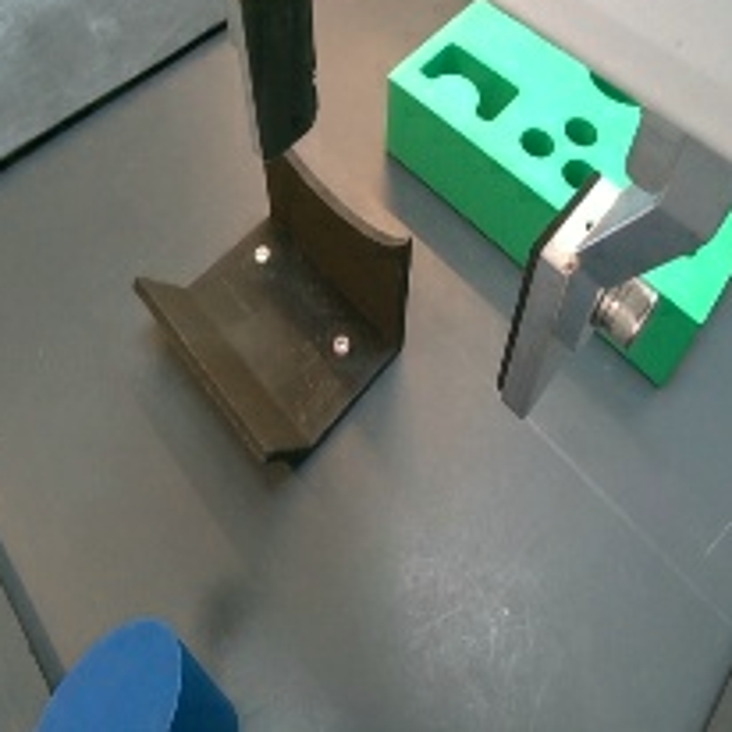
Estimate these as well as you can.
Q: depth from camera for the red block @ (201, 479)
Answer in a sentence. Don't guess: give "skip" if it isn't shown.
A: skip
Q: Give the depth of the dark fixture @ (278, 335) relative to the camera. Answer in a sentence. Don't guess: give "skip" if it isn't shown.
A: It's roughly 34.0 centimeters from the lens.
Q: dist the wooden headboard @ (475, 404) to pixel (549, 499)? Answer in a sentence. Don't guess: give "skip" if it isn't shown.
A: skip
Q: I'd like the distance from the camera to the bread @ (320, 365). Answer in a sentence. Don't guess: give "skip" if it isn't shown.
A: skip
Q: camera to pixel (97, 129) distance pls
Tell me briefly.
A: Depth: 42.8 centimeters.
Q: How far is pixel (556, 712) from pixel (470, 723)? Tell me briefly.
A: roughly 4.1 centimeters
